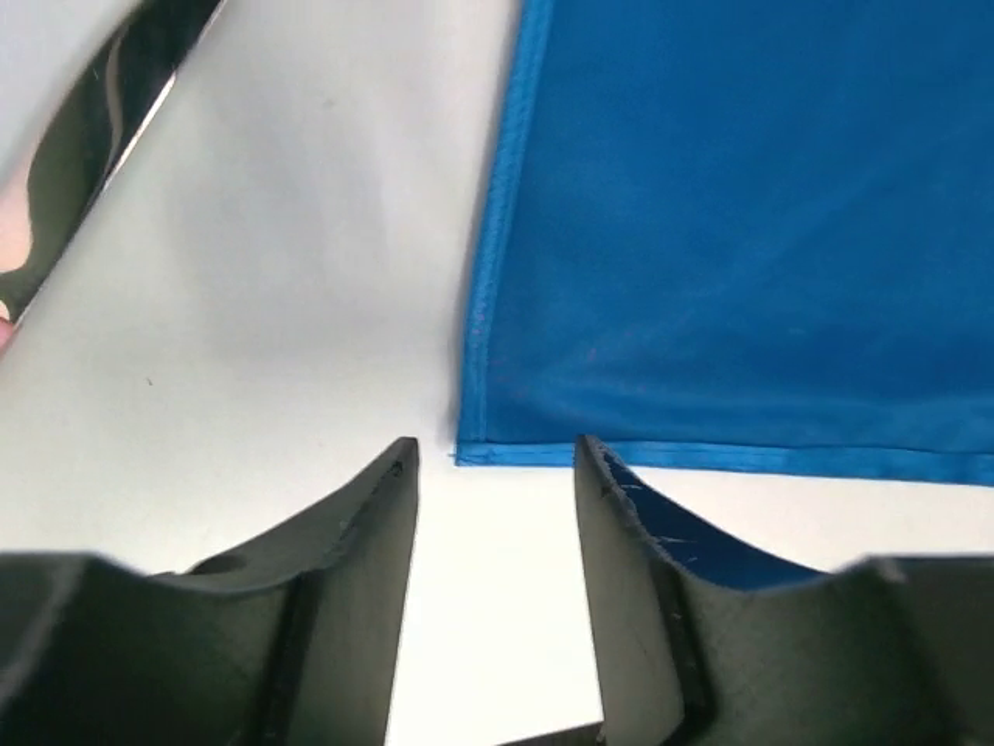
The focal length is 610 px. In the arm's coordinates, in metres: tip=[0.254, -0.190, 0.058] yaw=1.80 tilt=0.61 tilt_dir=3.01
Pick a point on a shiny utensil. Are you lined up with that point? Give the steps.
Shiny utensil: pixel (115, 97)
Where the gripper would land if lowered vertically: (458, 385)
Offset right in the image ≈ -0.084 m
Offset up in the image ≈ 0.083 m
Image right, in the arm's axes = (cos(yaw), sin(yaw)) = (cos(1.80), sin(1.80)) = (-0.227, 0.974)
Image up, in the arm's axes = (-sin(yaw), cos(yaw)) = (-0.974, -0.227)
Move = offset right × image right + offset up × image up = -0.084 × (-0.227, 0.974) + 0.083 × (-0.974, -0.227) = (-0.062, -0.101) m
Goal = tip + move = (0.254, -0.190) + (-0.062, -0.101) = (0.192, -0.291) m
Distance to move = √((-0.062)² + (-0.101)²) = 0.119 m
Lined up (within 0.02 m)? 0.119 ≥ 0.02, so no
